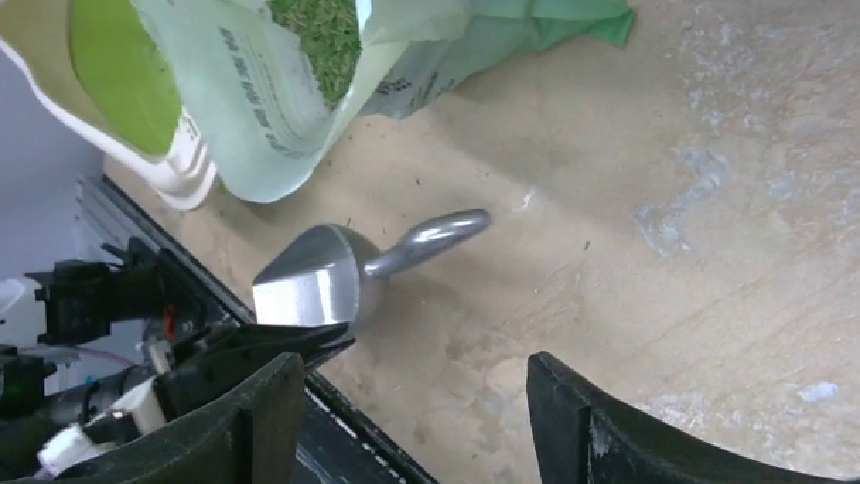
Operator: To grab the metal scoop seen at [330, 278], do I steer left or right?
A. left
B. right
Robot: A
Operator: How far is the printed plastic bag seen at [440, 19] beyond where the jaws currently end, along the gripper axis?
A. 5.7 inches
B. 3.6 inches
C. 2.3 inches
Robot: A
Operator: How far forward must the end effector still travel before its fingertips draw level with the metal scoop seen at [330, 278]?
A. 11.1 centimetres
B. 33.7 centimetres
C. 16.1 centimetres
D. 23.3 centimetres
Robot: C
